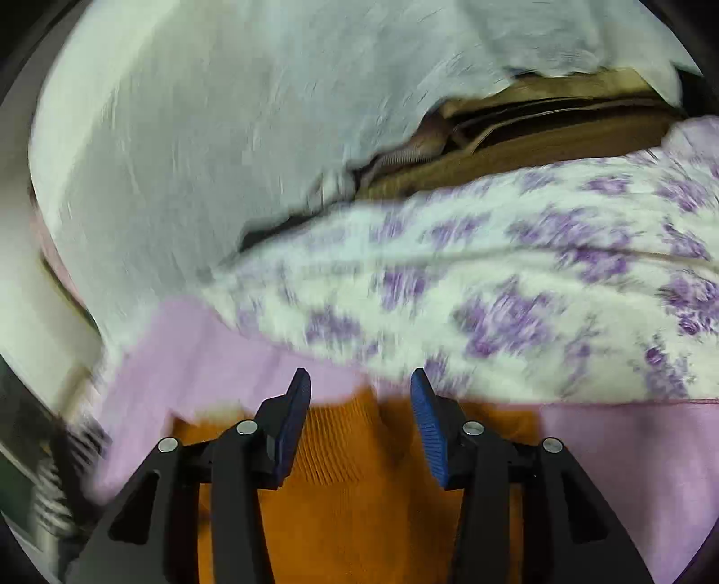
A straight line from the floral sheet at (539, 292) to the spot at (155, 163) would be 71.0 centimeters long.
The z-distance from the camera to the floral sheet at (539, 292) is 16.1 centimeters.
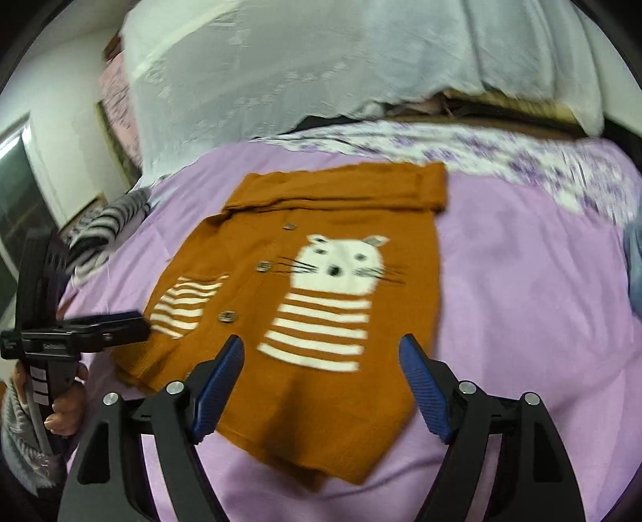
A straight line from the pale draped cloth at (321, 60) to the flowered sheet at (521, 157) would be 62.2 centimeters long.
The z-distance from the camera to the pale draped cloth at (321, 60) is 54.2 centimeters.
